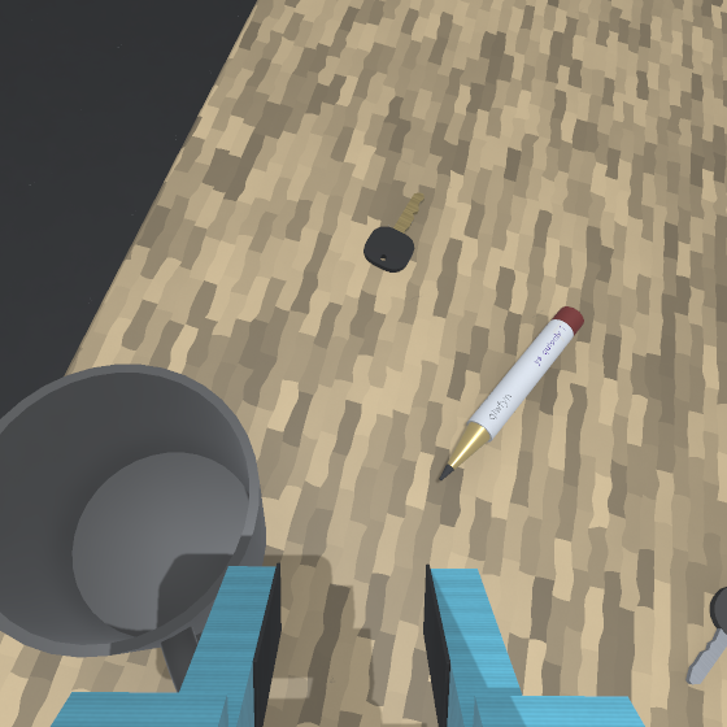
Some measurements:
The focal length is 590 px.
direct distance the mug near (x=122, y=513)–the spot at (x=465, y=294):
21.0 centimeters
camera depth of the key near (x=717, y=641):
27.4 centimeters
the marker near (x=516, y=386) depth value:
30.2 centimeters
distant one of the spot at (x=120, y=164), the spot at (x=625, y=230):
the spot at (x=120, y=164)
